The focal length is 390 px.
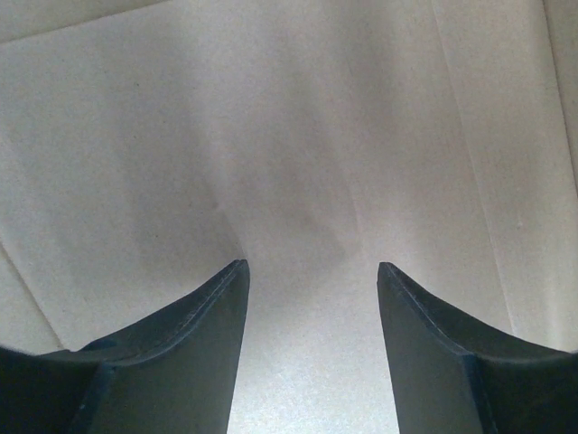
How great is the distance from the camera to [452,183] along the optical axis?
0.158 metres

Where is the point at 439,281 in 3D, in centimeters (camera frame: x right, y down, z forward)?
(6.6, 2.8, 16.5)

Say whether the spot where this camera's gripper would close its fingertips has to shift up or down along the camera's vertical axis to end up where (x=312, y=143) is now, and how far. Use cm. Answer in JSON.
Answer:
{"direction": "up", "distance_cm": 4.8}

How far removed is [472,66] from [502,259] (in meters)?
0.086

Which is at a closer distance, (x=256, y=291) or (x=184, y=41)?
(x=184, y=41)

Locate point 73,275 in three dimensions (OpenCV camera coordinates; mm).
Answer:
(-73, 20, 137)

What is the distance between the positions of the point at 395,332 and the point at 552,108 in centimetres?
13.0

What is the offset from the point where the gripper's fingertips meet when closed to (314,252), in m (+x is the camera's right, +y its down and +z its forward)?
(0.000, -0.006, 0.003)

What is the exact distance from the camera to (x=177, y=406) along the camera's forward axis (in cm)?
7.6

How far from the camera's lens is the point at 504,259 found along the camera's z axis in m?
0.170

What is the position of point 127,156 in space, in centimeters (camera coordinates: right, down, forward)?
(-5.4, -2.0, 13.6)

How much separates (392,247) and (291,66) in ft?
0.264

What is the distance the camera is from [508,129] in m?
0.161

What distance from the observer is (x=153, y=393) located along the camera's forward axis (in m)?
0.066

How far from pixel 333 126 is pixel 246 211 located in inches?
1.79

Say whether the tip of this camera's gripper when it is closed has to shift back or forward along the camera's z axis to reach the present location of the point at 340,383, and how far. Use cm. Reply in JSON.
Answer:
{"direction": "forward", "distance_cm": 2.2}

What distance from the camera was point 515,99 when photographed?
0.160 meters

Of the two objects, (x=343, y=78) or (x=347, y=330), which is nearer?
(x=343, y=78)

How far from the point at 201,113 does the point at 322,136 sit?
44mm

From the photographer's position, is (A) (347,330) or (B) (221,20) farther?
(A) (347,330)

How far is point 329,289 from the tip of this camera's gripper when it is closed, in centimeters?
1.4

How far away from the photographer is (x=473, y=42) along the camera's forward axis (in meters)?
0.153

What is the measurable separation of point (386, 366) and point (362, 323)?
2.8 cm

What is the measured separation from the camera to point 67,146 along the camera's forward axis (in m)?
0.132

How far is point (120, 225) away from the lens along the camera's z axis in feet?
0.456
